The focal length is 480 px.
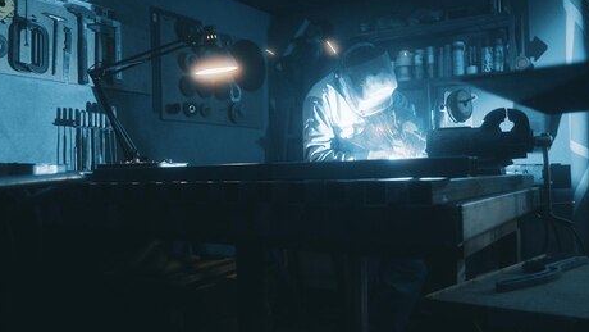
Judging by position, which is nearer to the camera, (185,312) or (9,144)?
(185,312)

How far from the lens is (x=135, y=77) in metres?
3.48

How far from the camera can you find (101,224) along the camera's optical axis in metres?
1.55

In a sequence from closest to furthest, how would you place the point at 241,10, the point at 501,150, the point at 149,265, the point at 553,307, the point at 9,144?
the point at 553,307 < the point at 501,150 < the point at 149,265 < the point at 9,144 < the point at 241,10

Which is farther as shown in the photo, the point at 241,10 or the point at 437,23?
the point at 241,10

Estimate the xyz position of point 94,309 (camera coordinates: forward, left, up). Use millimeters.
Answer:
(2182, 876, -628)

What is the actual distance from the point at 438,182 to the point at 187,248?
8.11 feet

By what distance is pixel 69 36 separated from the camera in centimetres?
301

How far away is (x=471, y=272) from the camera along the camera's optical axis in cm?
314

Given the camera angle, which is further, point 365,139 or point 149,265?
point 365,139

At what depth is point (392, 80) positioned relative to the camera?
281 cm

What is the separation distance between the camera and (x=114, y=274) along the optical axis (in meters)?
2.08

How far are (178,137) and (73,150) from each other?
1003 millimetres

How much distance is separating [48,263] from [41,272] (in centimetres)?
5

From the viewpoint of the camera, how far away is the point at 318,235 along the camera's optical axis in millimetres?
1129

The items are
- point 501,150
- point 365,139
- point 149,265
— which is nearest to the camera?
point 501,150

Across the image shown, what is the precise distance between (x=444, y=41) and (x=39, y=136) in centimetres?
321

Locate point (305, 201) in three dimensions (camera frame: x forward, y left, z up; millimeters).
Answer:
(1140, -27, -84)

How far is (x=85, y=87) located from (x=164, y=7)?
1097 mm

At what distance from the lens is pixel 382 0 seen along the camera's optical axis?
457 cm

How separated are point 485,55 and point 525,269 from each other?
3.01 metres

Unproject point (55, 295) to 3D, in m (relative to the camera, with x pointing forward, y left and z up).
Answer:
(2.32, 1.11, -0.60)

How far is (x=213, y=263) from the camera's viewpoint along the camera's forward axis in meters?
2.26
